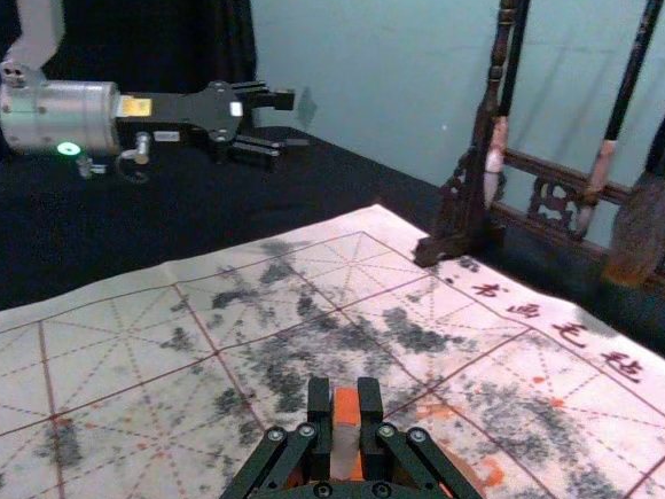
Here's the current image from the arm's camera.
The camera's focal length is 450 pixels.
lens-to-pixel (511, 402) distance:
26cm
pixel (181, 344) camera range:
31cm
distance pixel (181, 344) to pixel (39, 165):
50cm
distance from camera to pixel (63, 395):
27cm
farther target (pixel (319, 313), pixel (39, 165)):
pixel (39, 165)
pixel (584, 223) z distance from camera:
31cm
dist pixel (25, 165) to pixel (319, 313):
55cm
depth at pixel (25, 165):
64cm
